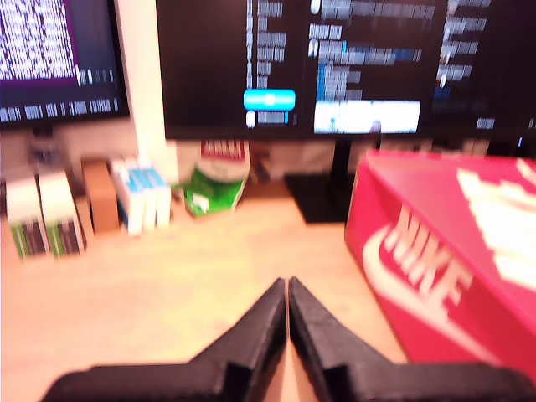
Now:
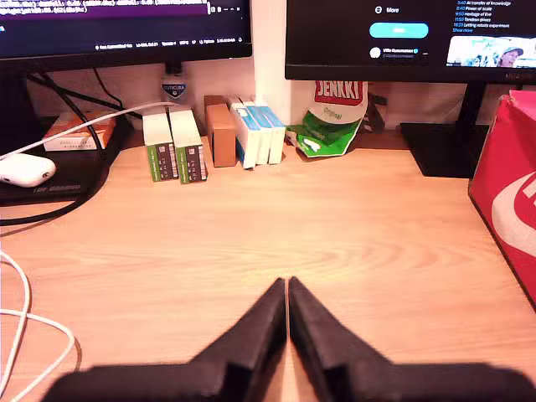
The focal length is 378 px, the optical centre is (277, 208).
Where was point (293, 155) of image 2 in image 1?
[182, 214]
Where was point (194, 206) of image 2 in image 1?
[71, 284]
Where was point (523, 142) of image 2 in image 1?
[380, 199]
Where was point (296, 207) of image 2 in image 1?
[186, 272]
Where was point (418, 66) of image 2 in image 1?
[291, 126]
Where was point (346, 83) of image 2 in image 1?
[229, 141]
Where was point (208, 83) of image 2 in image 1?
[86, 143]
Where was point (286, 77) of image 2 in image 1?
[168, 138]
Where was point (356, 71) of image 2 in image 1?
[236, 131]
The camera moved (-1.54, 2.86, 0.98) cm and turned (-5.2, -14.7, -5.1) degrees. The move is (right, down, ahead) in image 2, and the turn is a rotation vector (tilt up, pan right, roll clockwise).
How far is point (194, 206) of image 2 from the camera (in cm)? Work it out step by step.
In image 1: (71, 284)
Lens distortion: small
With the camera's turn undone = (71, 284) rotated by (5.2, 14.7, 5.1) degrees = (181, 231)
Parallax in y = 231 − 206 = 25 px
Pixels from centre = 231 − 208 = 23 px
Depth = (focal length × move down − pixels from centre × move ahead) ÷ parallax = (378 × 2.86 − 23 × 0.98) ÷ 25 = (1081.08 − 22.54) ÷ 25 = 1058.54 ÷ 25 = 42.3 cm
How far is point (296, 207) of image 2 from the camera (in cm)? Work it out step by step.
In image 1: (186, 272)
Lens distortion: small
With the camera's turn undone = (186, 272) rotated by (5.2, 14.7, 5.1) degrees = (281, 232)
Parallax in y = 232 − 207 = 25 px
Pixels from centre = 232 − 208 = 24 px
Depth = (focal length × move down − pixels from centre × move ahead) ÷ parallax = (378 × 2.86 − 24 × 0.98) ÷ 25 = (1081.08 − 23.52) ÷ 25 = 1057.56 ÷ 25 = 42.3 cm
